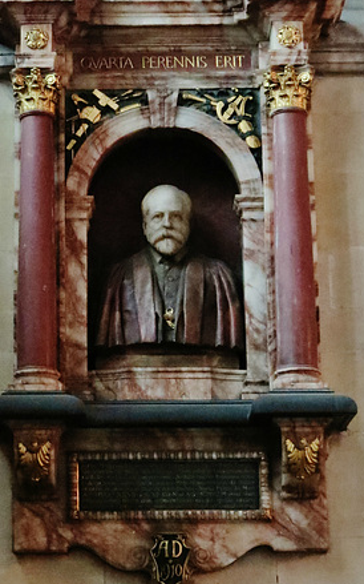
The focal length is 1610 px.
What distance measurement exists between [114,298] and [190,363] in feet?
2.32

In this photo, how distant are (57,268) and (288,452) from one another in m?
2.07

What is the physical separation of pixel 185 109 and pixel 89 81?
726mm

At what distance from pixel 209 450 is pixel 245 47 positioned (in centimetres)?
296

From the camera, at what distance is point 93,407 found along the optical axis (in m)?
10.7

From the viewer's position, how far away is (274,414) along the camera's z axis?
10.4 meters

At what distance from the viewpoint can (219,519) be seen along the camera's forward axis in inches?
422

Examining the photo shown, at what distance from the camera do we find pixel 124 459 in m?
10.8

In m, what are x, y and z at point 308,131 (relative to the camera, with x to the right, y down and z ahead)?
(0.91, -1.15, 11.53)

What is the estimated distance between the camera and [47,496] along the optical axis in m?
10.7

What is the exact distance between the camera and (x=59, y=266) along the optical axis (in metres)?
11.2

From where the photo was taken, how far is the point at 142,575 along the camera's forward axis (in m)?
10.7

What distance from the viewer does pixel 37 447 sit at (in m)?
10.5

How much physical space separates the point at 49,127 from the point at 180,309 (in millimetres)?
1559

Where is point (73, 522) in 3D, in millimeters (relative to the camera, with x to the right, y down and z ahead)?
(-715, 1517, 10680)

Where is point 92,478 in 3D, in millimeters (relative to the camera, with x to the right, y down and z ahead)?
(-598, 1239, 10774)

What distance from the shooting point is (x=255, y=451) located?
10800 mm

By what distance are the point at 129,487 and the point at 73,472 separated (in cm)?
39
